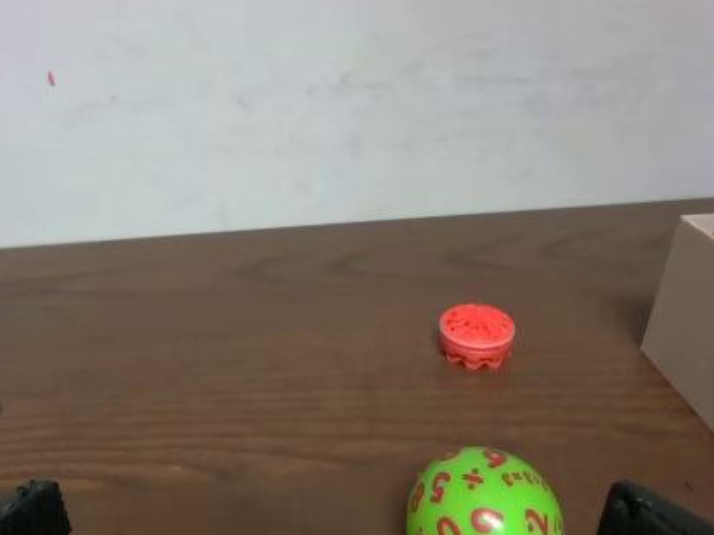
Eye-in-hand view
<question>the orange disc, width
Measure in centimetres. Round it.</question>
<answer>Approx. 5 cm.</answer>
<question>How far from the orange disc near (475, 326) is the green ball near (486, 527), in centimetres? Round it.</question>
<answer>Approx. 20 cm.</answer>
